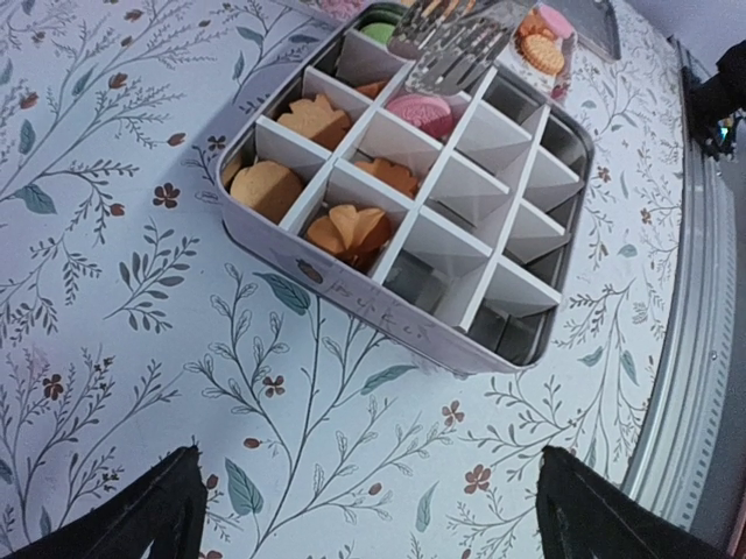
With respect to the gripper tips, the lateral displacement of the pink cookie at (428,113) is 3.4 cm right.
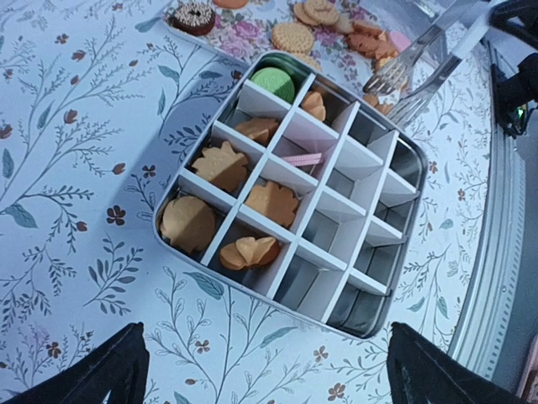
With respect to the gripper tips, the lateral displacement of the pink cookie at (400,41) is 18.5 cm right.
